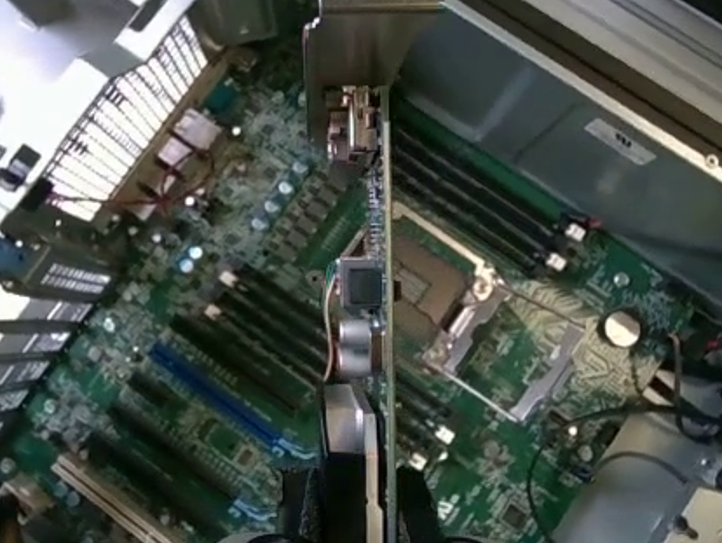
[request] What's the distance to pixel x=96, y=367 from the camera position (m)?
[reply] About 0.396 metres.
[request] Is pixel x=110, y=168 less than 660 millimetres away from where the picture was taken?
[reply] Yes
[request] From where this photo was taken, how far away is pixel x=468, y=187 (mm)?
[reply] Depth: 411 millimetres.
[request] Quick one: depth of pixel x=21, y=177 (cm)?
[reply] The depth is 25.1 centimetres.
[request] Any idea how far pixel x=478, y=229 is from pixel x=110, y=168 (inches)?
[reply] roughly 8.3 inches
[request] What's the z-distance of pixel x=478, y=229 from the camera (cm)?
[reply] Approximately 40.9 centimetres.
